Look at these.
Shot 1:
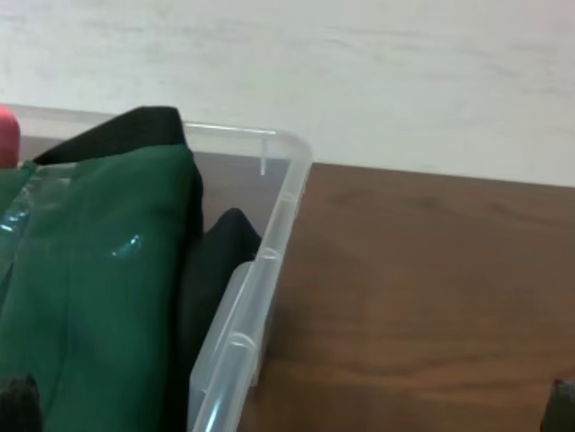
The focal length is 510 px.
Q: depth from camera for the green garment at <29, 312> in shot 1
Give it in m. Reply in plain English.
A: It's roughly 0.174 m from the lens.
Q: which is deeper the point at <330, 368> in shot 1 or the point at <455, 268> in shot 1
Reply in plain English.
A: The point at <455, 268> in shot 1 is further.
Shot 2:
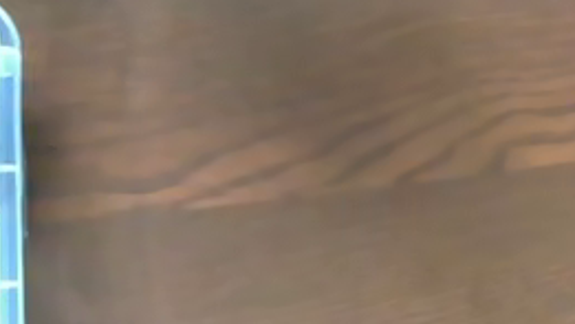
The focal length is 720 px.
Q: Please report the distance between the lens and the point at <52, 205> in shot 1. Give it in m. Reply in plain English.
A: It's about 0.227 m away.
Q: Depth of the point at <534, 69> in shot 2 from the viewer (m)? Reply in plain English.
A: The point at <534, 69> in shot 2 sits about 0.531 m away.
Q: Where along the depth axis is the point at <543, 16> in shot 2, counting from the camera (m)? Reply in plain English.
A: Maybe 0.549 m.
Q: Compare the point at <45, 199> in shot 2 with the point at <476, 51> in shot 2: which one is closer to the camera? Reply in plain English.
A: The point at <45, 199> in shot 2 is nearer.
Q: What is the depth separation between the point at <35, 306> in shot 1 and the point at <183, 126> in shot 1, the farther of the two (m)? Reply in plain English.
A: My estimate is 0.132 m.
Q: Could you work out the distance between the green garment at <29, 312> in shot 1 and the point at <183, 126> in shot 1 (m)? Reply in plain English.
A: It's about 0.163 m.
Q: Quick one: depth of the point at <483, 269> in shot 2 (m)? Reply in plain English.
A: The point at <483, 269> in shot 2 sits about 0.473 m away.
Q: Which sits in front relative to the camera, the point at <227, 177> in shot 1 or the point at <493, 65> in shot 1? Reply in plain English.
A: The closer one is the point at <227, 177> in shot 1.
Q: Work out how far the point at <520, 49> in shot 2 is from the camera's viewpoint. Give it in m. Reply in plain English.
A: That's 0.535 m.
